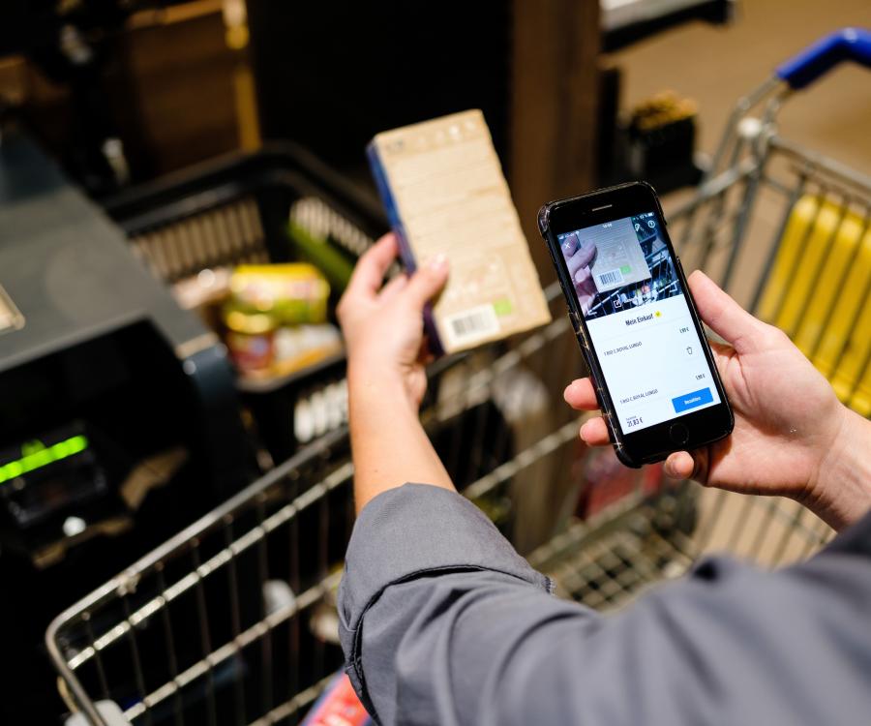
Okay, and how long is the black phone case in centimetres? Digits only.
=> 13.7
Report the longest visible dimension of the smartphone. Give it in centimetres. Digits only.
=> 13.6
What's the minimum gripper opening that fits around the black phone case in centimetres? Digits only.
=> 6.1
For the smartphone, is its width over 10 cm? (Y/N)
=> N
